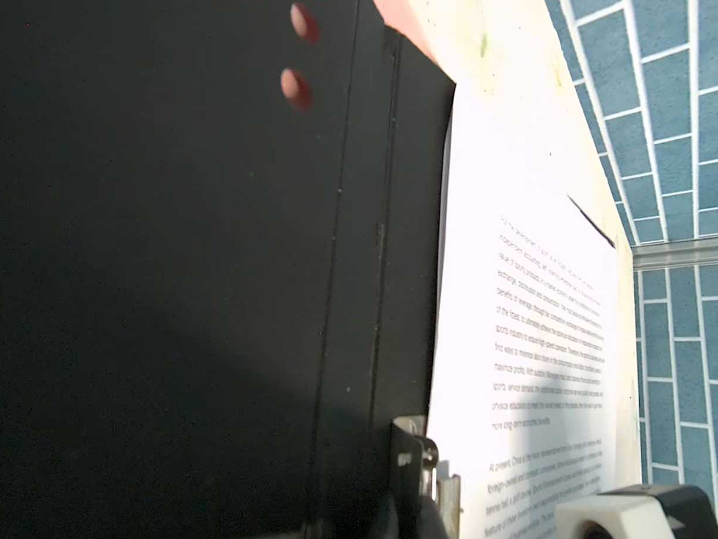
1. Compute the norm of the vector from the spot at pixel (x=159, y=433) to the metal clip @ (x=419, y=450). Roughly is fine.
About 6 cm
2. Quick one: depth of the metal clip @ (x=419, y=450)? Roughly is fine.
About 9 cm
3. Tell me the distance from the camera to the spot at pixel (x=648, y=321). Roughly is fine.
About 63 cm
4. Camera-to-spot at pixel (x=434, y=262) range? Roughly is fine.
About 12 cm
5. Which is the far one, the spot at pixel (x=694, y=315) or the spot at pixel (x=69, y=271)?
The spot at pixel (x=694, y=315)
